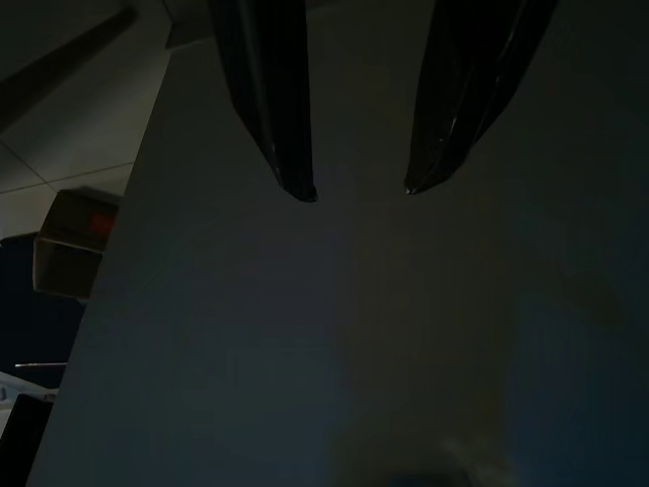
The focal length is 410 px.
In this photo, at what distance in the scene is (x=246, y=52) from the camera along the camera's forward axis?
0.066 m

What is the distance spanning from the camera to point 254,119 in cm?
7.8

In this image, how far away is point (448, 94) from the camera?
0.256ft

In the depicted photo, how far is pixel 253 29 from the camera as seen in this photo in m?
0.063

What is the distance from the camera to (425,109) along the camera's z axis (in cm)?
9.2

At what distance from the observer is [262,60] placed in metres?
0.066

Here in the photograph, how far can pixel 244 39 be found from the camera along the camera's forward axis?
64 millimetres

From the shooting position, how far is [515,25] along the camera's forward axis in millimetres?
64
